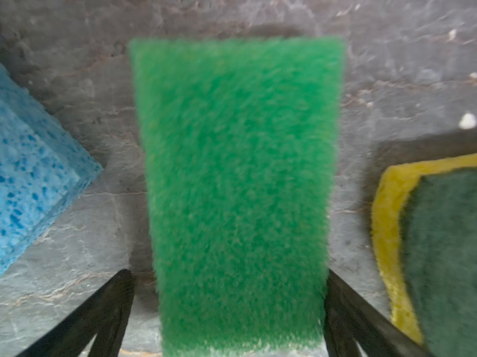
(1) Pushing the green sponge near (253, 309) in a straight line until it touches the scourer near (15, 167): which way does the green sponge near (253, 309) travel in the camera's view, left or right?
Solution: left
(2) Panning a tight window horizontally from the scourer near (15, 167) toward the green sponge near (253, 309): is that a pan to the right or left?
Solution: right
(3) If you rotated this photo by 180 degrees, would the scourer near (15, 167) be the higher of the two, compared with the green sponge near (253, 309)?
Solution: no
